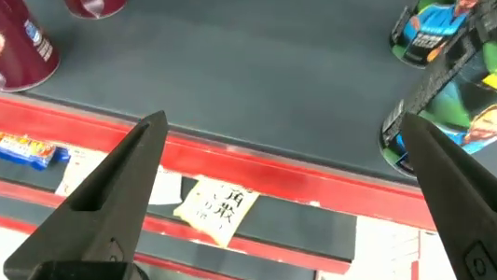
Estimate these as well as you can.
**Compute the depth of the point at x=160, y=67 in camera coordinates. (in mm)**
292

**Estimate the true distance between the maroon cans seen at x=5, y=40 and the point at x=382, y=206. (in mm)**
325

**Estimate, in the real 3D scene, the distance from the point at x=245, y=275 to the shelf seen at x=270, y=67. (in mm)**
820

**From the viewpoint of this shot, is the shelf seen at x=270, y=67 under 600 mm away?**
Yes.

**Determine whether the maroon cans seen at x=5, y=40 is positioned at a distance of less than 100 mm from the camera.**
No.

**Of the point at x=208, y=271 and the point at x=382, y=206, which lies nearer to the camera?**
point at x=382, y=206

